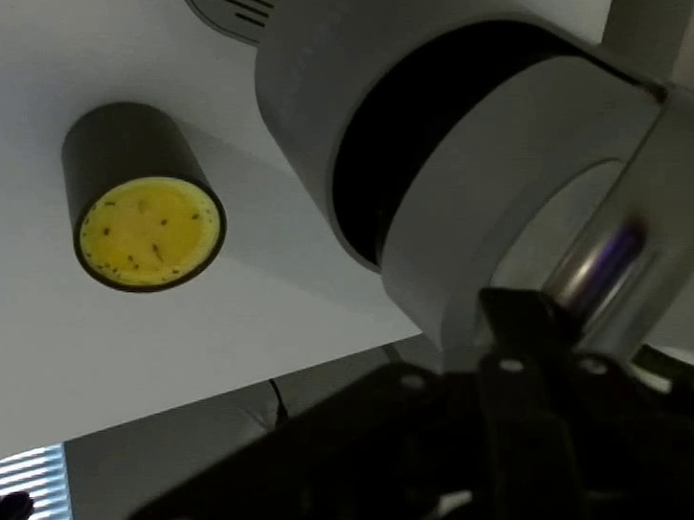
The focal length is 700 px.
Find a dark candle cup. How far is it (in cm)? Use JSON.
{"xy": [150, 229], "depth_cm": 44.1}
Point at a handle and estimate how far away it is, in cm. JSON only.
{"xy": [687, 187], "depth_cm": 19.1}
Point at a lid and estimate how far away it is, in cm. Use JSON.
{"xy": [515, 159], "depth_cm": 21.0}
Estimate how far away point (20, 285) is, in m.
0.536
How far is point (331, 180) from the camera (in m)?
0.240
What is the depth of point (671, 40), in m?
0.836
